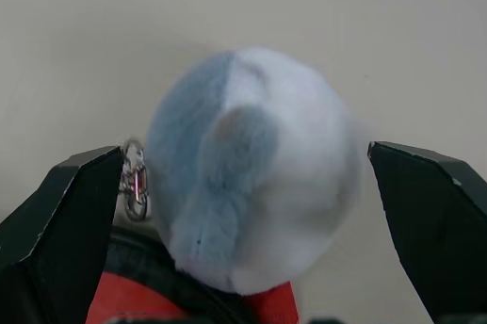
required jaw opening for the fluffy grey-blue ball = 61 millimeters
